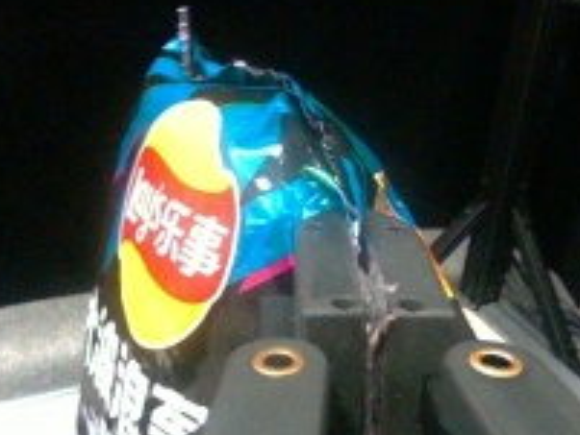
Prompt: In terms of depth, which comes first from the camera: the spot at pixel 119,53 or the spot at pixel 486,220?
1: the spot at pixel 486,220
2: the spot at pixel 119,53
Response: 2

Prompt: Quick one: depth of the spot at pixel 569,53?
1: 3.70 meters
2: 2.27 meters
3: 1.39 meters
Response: 3

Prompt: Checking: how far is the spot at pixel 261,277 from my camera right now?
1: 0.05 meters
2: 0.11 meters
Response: 2

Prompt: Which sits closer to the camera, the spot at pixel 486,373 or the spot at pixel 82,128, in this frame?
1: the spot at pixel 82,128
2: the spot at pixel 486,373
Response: 2

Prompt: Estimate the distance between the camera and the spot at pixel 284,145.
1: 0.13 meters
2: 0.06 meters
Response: 1

